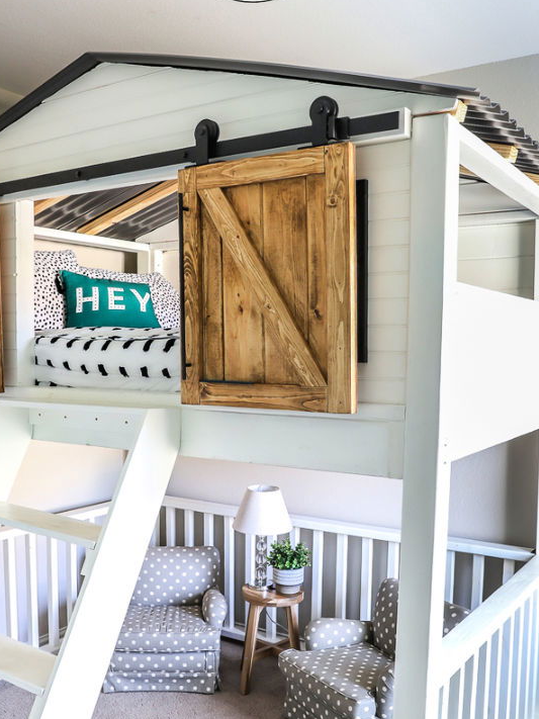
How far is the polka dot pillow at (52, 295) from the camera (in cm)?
297.3
